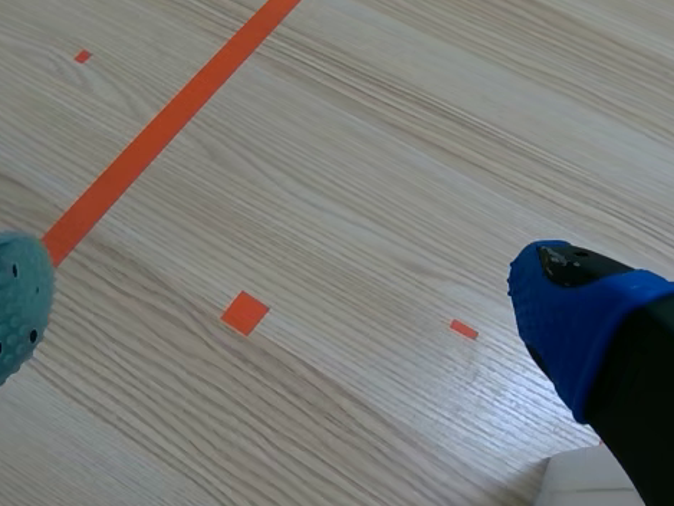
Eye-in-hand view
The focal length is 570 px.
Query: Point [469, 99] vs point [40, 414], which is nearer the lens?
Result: Point [40, 414] is in front.
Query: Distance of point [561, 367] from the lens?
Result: It's roughly 9.9 centimetres from the lens.
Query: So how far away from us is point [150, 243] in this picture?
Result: Estimated at 32.1 centimetres.
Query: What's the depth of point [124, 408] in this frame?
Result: About 28.4 centimetres from the camera.
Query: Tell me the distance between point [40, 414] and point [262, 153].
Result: ~19.0 centimetres
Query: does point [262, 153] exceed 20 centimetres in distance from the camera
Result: Yep.
